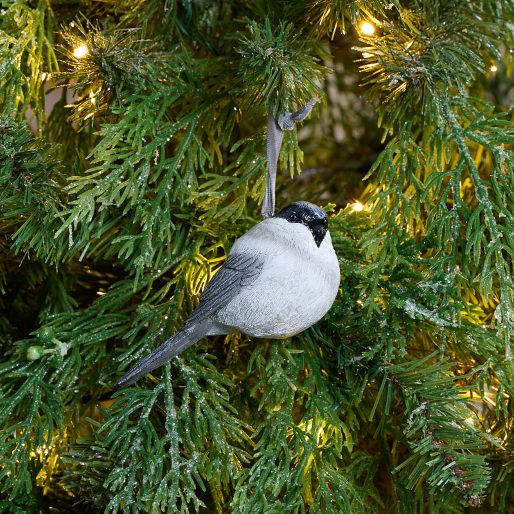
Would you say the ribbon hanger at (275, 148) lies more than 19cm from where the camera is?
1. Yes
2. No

1. Yes

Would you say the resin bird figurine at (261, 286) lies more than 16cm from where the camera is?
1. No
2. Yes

2. Yes

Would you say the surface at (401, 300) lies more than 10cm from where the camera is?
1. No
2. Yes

2. Yes

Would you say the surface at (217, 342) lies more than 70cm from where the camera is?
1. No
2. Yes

1. No

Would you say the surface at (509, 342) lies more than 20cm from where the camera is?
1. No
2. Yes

2. Yes

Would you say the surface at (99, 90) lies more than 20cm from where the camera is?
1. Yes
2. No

1. Yes

